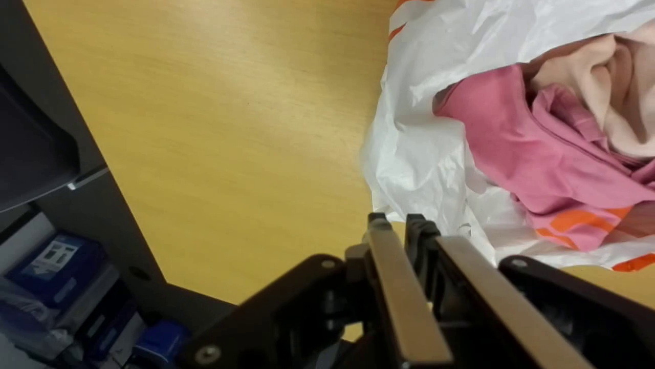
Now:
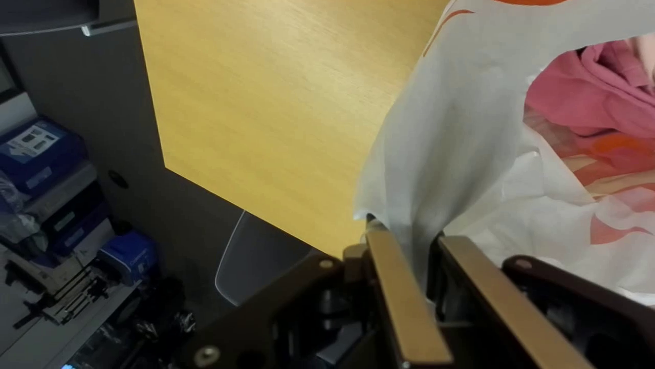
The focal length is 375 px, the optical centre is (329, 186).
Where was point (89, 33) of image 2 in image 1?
[74, 187]
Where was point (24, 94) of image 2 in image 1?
[41, 214]
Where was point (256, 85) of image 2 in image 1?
[225, 206]
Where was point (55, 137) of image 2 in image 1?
[74, 248]
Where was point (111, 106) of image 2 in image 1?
[120, 208]
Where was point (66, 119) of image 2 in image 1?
[82, 228]
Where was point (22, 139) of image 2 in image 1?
[45, 257]
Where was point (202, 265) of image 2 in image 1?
hidden
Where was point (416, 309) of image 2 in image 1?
on the gripper
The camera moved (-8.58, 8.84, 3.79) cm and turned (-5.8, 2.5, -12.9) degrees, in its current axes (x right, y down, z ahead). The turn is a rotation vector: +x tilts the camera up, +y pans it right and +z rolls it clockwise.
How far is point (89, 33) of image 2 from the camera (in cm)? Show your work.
In image 1: (74, 187)
Lens distortion: small
Without the rotation = (74, 187) rotated by (5.8, -2.5, 12.9) degrees = (57, 87)
Disparity in y = 87 − 33 = 54 px
Pixels from centre = 87 − 186 = -99 px
Depth = (focal length × move down − pixels from centre × move ahead) / disparity = (375 × 8.84 − (-99) × 3.79) / 54 = (3315 − (-375.21)) / 54 = 3690.21 / 54 = 68.3 cm
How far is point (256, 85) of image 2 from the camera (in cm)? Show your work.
In image 1: (225, 206)
Lens distortion: small
Without the rotation = (225, 206) rotated by (5.8, -2.5, 12.9) degrees = (209, 142)
Disparity in y = 142 − 85 = 57 px
Pixels from centre = 142 − 186 = -44 px
Depth = (focal length × move down − pixels from centre × move ahead) / disparity = (375 × 8.84 − (-44) × 3.79) / 57 = (3315 − (-166.76)) / 57 = 3481.76 / 57 = 61.1 cm
